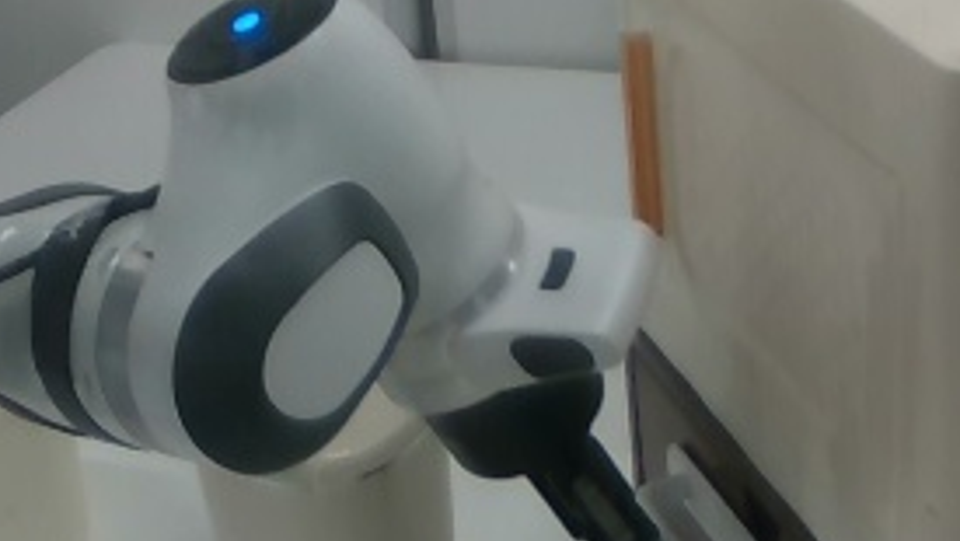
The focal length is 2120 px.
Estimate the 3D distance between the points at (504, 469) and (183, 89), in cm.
22.3
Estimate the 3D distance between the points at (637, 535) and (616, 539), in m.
0.009
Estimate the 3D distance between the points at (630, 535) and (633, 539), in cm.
0.2
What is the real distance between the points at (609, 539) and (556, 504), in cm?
3.4
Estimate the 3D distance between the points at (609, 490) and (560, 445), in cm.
3.4
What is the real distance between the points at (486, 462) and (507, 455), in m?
0.01
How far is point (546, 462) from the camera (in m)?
0.89
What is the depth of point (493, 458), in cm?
88.7
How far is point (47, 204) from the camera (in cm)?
83.1
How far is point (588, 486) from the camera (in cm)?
90.1
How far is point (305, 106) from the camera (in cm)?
75.1
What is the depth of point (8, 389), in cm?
82.3
